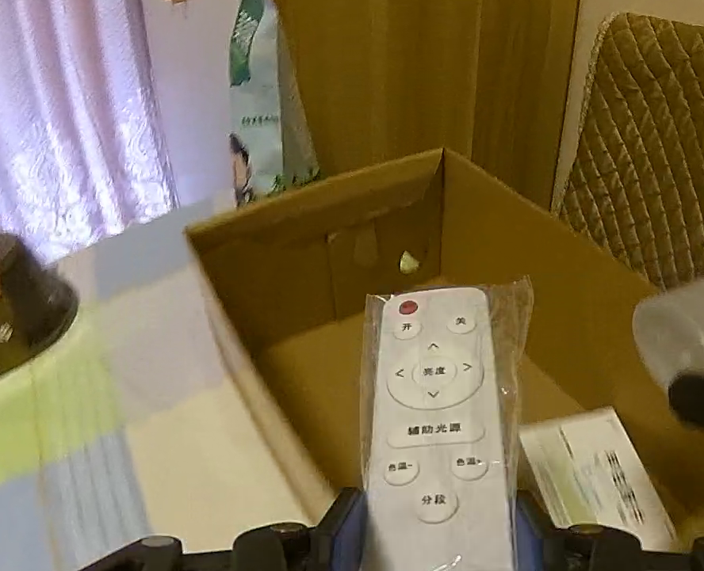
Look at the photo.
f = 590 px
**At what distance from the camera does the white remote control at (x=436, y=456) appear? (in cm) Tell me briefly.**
The white remote control at (x=436, y=456) sits about 15.2 cm away.

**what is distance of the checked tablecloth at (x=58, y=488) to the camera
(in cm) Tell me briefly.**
Close to 37.7 cm.

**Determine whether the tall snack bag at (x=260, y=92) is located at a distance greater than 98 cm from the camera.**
No.

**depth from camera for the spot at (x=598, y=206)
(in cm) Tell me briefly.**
Around 82.1 cm.

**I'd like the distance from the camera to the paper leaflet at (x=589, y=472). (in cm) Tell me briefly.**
About 32.5 cm from the camera.

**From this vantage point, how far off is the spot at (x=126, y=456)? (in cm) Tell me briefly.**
Maybe 39.7 cm.

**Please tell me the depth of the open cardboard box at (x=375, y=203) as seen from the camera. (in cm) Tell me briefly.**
Estimated at 44.5 cm.

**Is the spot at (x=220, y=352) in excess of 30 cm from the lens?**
Yes.

